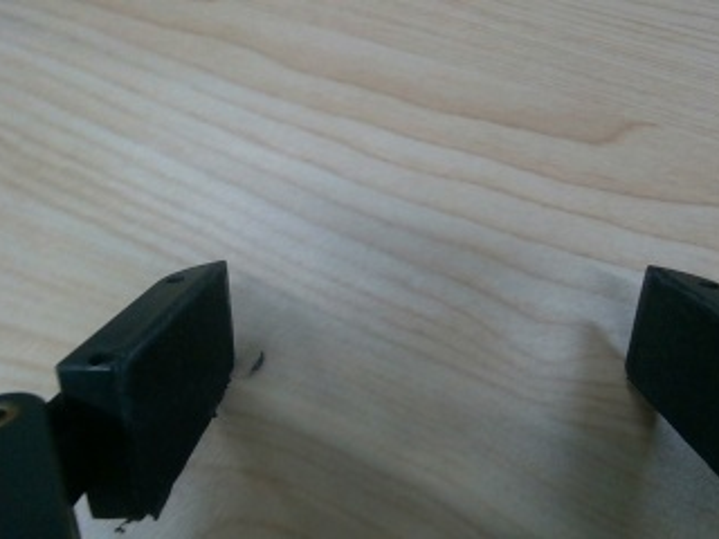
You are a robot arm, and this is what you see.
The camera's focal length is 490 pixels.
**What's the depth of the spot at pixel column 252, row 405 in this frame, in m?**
About 0.099m.

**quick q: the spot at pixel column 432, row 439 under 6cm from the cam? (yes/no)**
No.

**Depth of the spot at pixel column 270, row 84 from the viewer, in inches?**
That's 5.5in.

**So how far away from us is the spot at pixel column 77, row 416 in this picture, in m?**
The depth is 0.062m.

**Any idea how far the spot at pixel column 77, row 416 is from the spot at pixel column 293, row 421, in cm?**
Approximately 4.3cm.

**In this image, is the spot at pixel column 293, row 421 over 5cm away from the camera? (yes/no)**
Yes.

